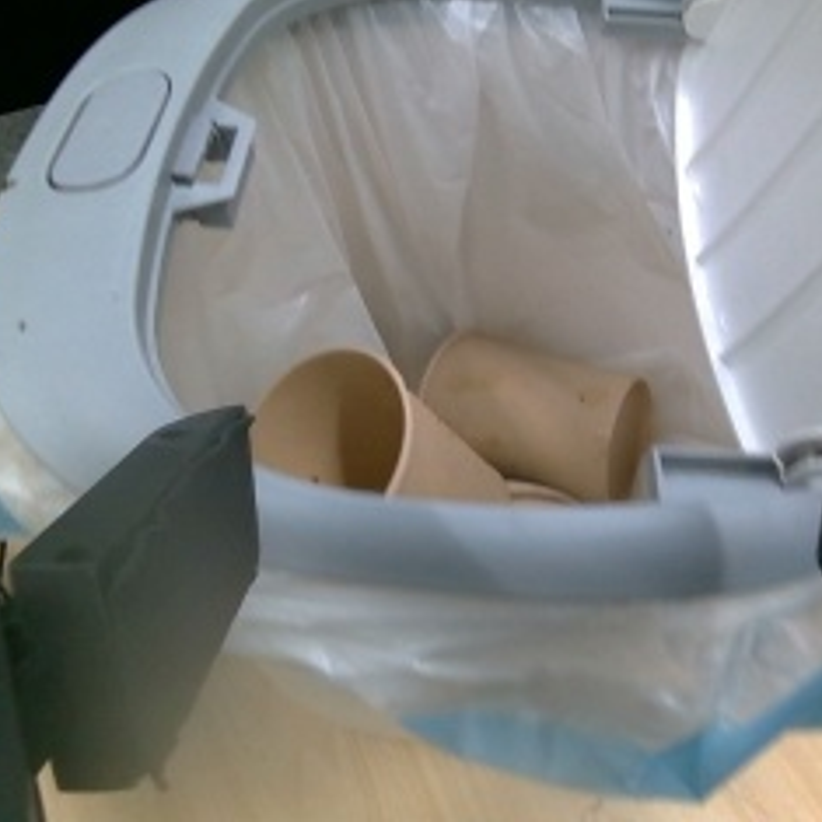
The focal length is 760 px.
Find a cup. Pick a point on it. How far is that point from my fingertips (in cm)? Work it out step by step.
Where the fingertips would meet: pixel (531, 445), depth ≈ 11.2 cm
Cup: pixel (550, 414), depth ≈ 29.9 cm
Forward = object depth − fingertip depth = 29.9 − 11.2 = 18.7 cm
Right of the fingertips ≈ 2.3 cm
Down from the fingertips ≈ -0.1 cm
Distance = √(forward² + right² + down²) = √(18.7² + 2.3² + (-0.1)²) = 18.8 cm
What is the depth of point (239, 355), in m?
0.26
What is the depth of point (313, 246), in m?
0.27
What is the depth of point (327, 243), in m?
0.27
